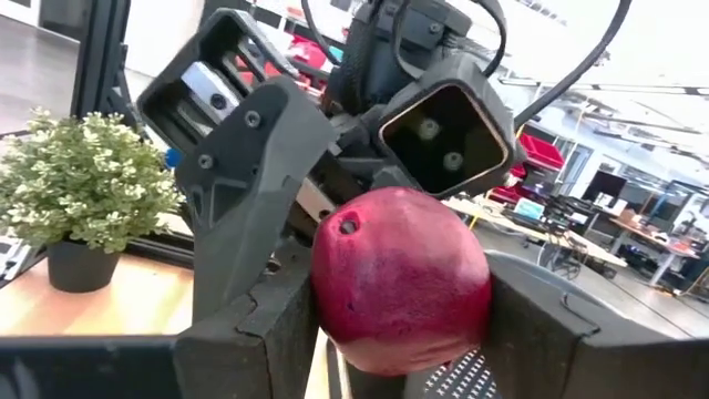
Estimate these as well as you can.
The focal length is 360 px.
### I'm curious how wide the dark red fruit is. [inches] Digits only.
1.6

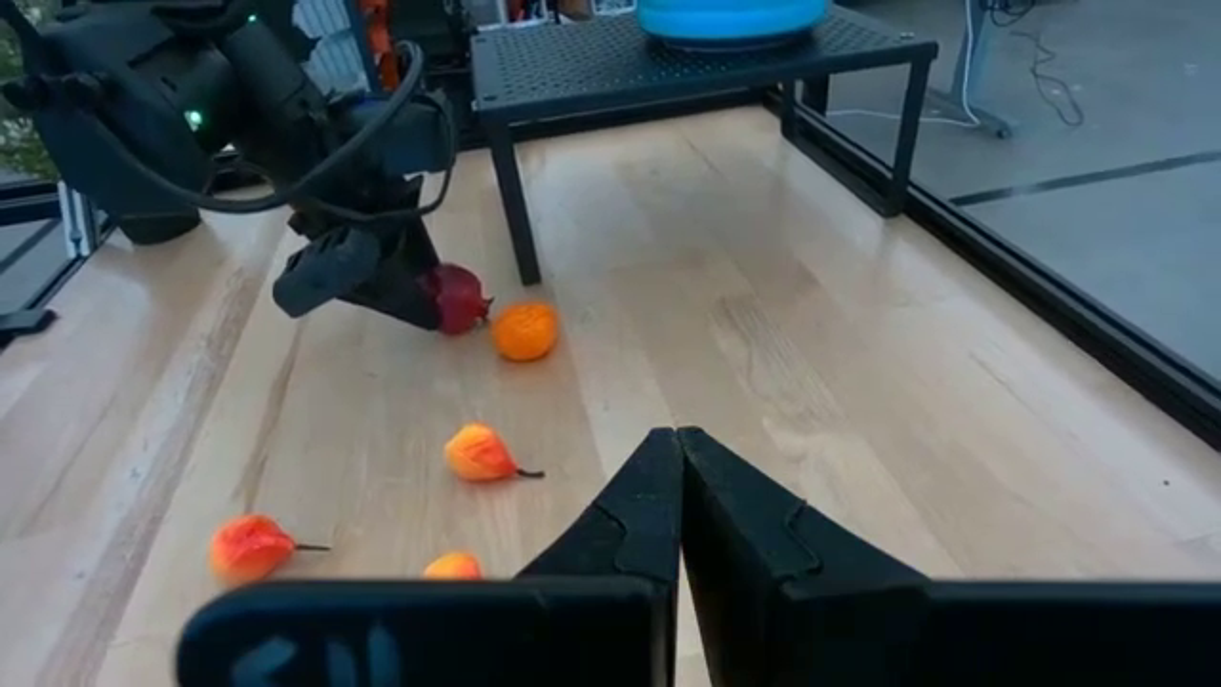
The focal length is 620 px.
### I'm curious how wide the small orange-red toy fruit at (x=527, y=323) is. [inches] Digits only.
1.6

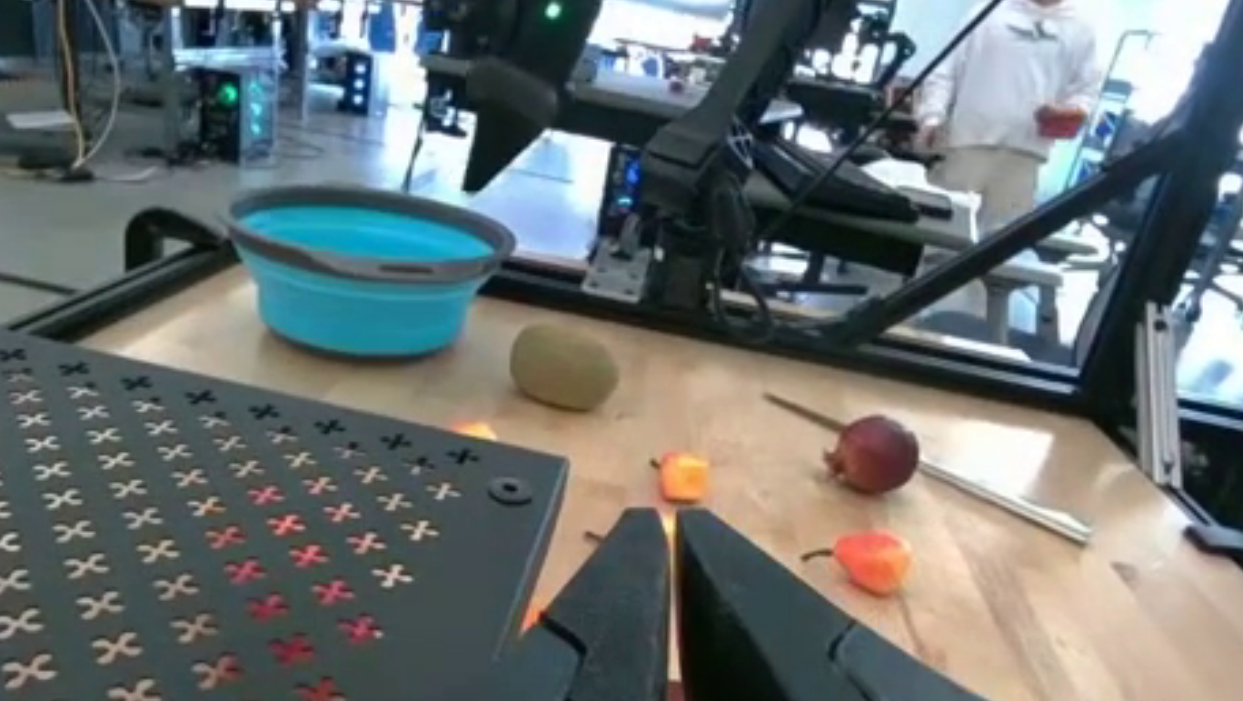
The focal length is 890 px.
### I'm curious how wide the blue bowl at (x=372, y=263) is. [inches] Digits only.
5.9

